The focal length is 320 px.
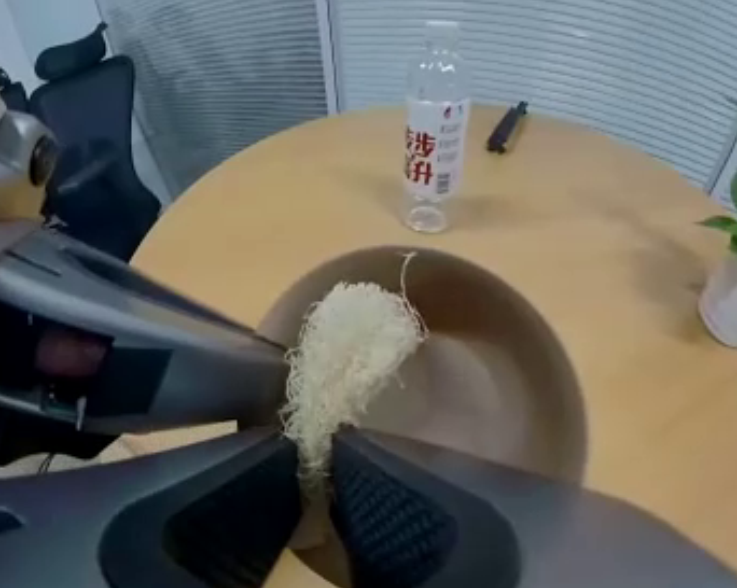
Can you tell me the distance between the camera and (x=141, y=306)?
7.0 cm

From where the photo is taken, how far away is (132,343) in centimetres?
6.2

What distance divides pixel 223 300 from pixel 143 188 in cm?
88.4

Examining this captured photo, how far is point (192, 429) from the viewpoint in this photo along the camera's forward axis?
0.765 ft

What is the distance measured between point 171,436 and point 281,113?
1.067 metres

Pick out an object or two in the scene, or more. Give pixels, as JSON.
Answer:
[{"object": "bowl", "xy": [509, 380]}]

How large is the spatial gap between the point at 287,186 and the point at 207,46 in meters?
0.897

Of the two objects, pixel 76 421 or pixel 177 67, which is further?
pixel 177 67

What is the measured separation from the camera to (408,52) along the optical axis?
0.699 m

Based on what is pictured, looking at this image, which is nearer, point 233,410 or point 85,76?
point 233,410

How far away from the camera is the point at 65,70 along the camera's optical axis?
2.220 ft

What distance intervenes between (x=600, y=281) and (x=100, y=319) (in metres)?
0.422

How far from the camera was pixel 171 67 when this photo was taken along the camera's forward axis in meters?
0.960

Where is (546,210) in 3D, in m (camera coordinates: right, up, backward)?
(0.248, 0.112, -0.420)

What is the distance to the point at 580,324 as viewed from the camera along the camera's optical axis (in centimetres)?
30.0

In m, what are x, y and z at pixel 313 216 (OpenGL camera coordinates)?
(-0.073, 0.105, -0.424)

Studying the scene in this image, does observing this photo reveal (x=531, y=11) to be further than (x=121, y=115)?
No

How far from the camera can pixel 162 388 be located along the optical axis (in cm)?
7.1
